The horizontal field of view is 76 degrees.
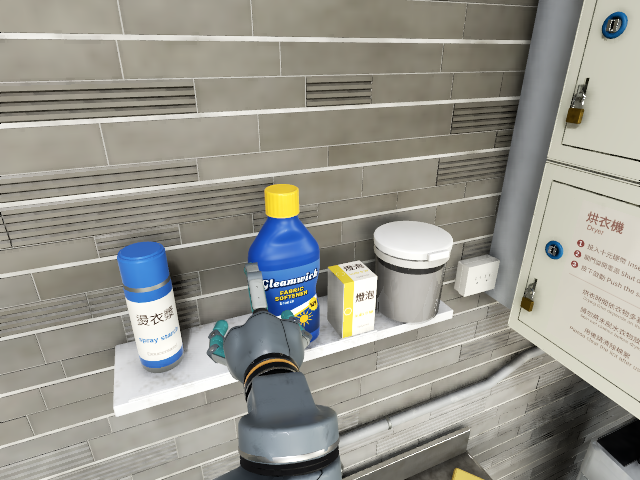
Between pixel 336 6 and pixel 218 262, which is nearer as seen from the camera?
pixel 336 6

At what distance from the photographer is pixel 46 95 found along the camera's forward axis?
0.514 m

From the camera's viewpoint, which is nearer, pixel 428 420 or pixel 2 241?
pixel 2 241

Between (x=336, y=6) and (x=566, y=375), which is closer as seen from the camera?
(x=336, y=6)

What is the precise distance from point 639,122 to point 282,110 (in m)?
0.526

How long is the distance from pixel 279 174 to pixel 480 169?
0.444 meters

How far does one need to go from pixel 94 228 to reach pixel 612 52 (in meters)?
0.812

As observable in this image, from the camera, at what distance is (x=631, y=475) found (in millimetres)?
1009

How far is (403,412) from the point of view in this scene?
1056 millimetres

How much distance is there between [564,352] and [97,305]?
0.831 m

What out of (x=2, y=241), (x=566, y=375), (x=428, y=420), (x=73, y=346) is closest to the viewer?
(x=2, y=241)

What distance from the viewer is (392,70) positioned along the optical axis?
69.1cm

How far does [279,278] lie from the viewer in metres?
0.603

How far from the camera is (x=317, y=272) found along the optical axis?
2.093 ft

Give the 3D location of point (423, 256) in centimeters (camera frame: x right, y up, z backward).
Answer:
(16.8, -2.7, -66.2)

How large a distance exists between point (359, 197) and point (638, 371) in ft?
1.753

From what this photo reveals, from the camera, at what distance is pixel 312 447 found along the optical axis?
0.307m

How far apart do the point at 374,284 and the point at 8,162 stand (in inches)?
21.36

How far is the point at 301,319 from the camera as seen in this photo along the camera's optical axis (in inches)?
25.54

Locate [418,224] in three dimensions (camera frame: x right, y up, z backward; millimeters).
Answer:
(184, 29, -762)

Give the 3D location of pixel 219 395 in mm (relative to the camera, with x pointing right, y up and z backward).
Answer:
(-200, -310, -812)

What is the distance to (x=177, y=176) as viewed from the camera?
2.026 feet

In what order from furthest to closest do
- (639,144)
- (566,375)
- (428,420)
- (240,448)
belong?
(566,375), (428,420), (639,144), (240,448)
